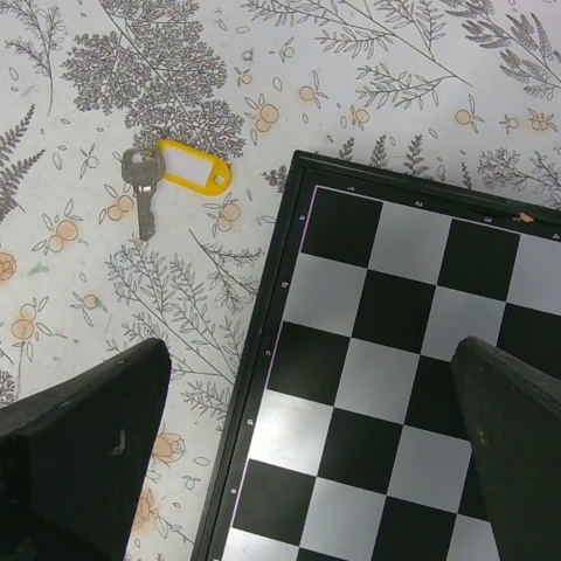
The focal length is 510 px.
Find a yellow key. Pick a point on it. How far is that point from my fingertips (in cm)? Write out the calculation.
Where the fingertips would meet: at (310, 348), depth ≈ 14.9 cm
Yellow key: at (177, 174), depth ≈ 28.3 cm
Ahead = object depth − fingertip depth = 28.3 − 14.9 = 13.4 cm
Right of the fingertips ≈ -7.6 cm
Down from the fingertips ≈ -8.1 cm
Distance = √(ahead² + right² + down²) = √(13.4² + (-7.6)² + (-8.1)²) = 17.4 cm
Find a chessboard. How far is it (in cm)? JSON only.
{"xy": [514, 317], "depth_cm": 25.1}
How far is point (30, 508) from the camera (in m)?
0.078
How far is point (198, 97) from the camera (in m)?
0.288
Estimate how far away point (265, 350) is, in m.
0.257
